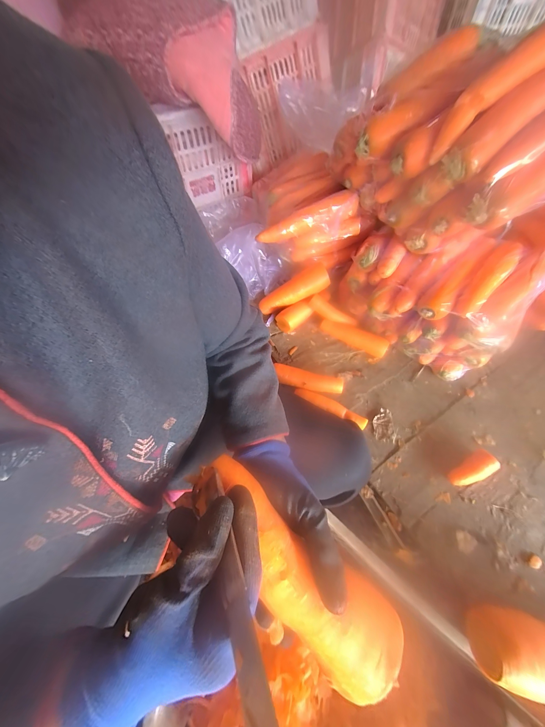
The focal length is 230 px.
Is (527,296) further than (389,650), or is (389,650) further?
(527,296)

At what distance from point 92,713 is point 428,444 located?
52.7cm

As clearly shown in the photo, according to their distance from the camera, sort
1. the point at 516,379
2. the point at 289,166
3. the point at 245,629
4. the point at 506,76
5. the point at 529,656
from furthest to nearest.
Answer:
the point at 289,166
the point at 516,379
the point at 506,76
the point at 529,656
the point at 245,629

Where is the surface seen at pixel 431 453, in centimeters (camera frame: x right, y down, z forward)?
(30.9, 17.5, 45.1)

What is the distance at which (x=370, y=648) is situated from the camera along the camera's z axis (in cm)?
18.0

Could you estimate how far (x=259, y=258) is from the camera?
640mm

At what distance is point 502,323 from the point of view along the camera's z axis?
0.40m

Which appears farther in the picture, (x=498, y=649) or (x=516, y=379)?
(x=516, y=379)

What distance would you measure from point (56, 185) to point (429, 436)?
598 millimetres

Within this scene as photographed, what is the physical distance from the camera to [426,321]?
462 mm

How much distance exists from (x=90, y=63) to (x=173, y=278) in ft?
0.33

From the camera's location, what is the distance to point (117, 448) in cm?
16.9

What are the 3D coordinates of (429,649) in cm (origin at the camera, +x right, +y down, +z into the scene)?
(30.0, 54.6, 44.3)

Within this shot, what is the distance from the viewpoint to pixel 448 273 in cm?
43.1

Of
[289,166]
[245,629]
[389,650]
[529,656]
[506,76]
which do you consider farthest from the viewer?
[289,166]

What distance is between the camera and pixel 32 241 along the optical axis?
0.346 feet

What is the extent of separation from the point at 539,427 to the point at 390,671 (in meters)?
0.54

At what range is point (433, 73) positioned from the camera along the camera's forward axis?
35.0 cm

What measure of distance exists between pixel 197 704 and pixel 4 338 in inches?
21.75

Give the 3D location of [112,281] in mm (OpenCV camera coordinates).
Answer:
(-98, -50, 142)

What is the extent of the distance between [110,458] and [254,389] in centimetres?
15.8

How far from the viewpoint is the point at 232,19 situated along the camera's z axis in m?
0.51

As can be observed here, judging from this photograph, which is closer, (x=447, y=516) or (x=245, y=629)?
(x=245, y=629)
